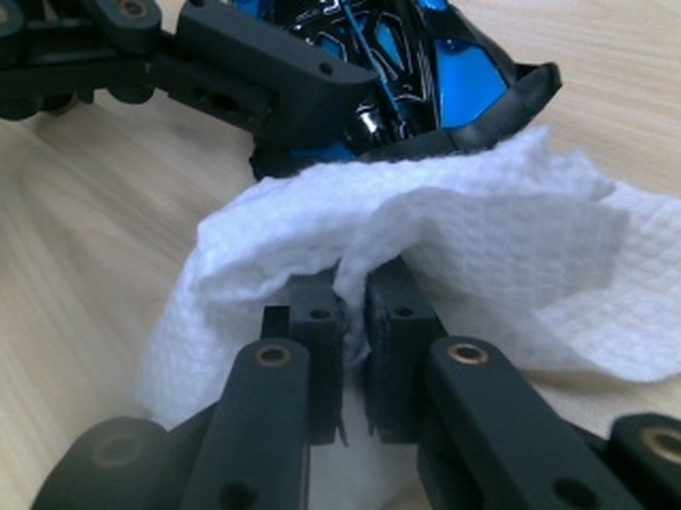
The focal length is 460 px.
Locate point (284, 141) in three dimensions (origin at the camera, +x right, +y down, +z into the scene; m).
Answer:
(-0.012, -0.024, 0.098)

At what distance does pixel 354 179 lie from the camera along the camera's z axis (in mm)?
82

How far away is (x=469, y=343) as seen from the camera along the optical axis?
0.223 ft

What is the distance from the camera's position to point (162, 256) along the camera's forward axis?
13.4cm

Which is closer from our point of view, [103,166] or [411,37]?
[411,37]

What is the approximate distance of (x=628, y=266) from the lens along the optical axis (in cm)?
9.4

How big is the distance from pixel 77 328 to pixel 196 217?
0.05 meters

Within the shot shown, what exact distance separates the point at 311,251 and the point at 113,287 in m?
0.08

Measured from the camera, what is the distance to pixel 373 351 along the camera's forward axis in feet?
0.25

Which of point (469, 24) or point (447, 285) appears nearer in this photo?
point (447, 285)

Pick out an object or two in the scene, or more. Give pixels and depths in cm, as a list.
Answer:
- white wet wipe (447, 245): 8.4 cm

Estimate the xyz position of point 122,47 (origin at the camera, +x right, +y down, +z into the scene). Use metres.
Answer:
(-0.045, -0.043, 0.092)

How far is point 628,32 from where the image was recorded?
150 millimetres

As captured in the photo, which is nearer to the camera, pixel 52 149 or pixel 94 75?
pixel 94 75

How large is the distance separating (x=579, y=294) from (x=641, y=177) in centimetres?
5.1

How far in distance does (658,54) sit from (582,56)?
20mm

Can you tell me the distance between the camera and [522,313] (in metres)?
0.09

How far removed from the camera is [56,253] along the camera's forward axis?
0.14m
